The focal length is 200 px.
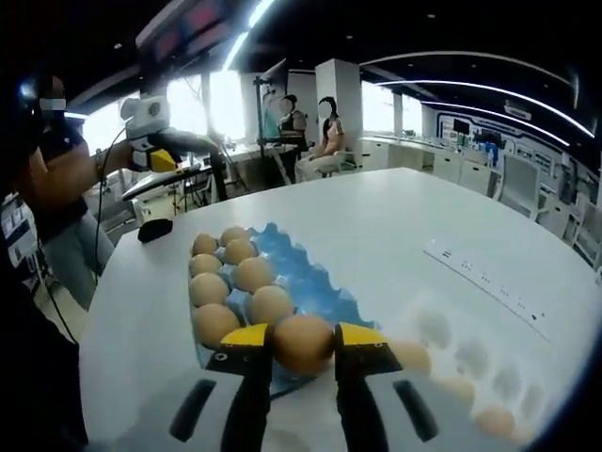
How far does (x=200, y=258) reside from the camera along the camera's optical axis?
0.206m

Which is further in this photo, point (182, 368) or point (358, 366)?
point (182, 368)

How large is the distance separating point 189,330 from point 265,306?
11.3 cm

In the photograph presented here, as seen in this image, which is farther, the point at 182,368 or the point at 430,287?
the point at 430,287

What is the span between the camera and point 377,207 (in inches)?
16.98

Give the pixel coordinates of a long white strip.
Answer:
(489,282)

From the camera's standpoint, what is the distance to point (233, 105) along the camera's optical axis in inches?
135.55

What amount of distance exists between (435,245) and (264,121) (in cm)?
166.1

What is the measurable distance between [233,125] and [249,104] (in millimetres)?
604

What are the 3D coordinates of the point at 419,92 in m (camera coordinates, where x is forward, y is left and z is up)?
(4.612, -3.945, 4.694)

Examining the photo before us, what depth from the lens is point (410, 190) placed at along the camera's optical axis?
538 millimetres

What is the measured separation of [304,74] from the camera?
376.2 centimetres

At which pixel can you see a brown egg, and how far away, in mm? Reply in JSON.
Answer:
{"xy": [303, 344], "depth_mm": 91}

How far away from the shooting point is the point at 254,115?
3.754 m

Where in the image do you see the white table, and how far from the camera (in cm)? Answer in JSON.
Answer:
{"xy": [395, 217], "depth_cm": 38.4}

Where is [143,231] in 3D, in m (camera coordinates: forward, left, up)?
(0.345, 0.369, -0.001)

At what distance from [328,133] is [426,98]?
20.302 feet

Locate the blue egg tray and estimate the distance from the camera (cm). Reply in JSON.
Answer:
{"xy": [311, 282], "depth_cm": 20.5}

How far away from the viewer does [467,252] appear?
0.256m

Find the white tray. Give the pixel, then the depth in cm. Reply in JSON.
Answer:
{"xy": [451, 353], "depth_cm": 10.3}

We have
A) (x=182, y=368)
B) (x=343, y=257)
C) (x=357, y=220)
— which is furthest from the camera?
(x=357, y=220)

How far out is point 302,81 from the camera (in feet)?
12.531
